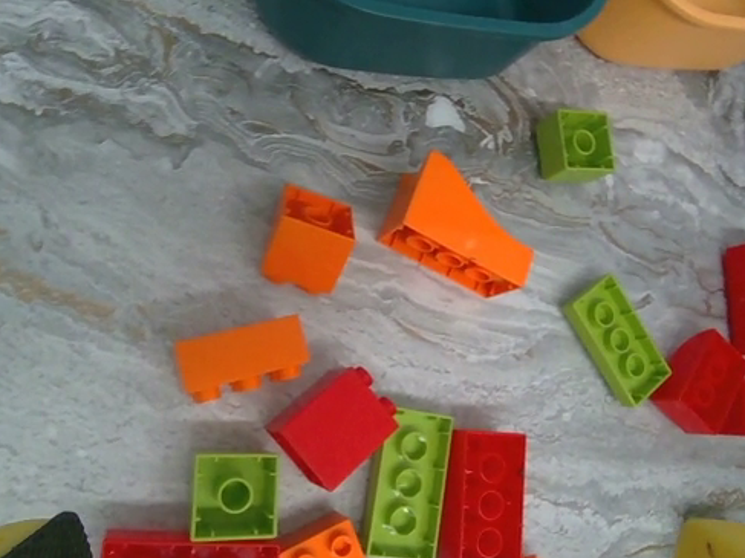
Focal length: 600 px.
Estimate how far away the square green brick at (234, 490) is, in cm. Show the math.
True size ≈ 3.1 cm
Opposite edges: (234, 454), (234, 538)
Size in pixels = 538 − 454 = 84 px
Depth = focal length × true size ÷ size in pixels = 600 × 3.1 ÷ 84 = 22.1 cm
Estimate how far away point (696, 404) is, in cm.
30.8
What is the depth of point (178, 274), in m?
0.249
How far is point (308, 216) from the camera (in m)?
0.252
